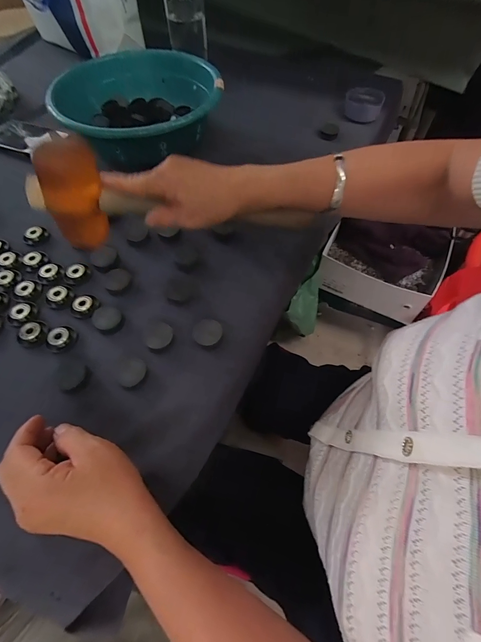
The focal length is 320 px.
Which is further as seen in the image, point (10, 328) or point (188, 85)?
point (188, 85)

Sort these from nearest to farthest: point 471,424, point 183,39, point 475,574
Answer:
point 475,574
point 471,424
point 183,39

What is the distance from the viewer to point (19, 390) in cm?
33.1

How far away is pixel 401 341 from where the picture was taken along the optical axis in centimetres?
26.5

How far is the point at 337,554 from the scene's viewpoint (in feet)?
0.75

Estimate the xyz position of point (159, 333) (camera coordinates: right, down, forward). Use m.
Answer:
(-0.090, 0.014, 0.357)

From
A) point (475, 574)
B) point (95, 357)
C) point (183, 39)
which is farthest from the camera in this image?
point (183, 39)

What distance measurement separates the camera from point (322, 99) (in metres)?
0.66

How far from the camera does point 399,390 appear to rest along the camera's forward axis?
0.775 ft

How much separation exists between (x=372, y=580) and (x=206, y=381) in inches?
8.26

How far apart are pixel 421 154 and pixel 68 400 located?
41.8cm

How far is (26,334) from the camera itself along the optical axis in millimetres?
353

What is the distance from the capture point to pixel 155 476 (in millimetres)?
287

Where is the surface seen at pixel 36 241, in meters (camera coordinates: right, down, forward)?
(-0.281, -0.109, 0.441)

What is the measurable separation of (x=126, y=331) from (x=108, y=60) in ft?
1.74

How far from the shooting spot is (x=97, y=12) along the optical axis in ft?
2.24

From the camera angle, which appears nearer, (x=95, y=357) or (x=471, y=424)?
(x=471, y=424)

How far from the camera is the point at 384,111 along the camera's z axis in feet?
1.94

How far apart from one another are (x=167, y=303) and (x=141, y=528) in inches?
8.93

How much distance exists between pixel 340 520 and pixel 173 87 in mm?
716

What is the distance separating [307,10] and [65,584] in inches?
38.17

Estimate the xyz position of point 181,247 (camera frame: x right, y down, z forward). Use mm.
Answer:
(-77, -96, 419)

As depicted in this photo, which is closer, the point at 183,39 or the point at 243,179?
the point at 243,179
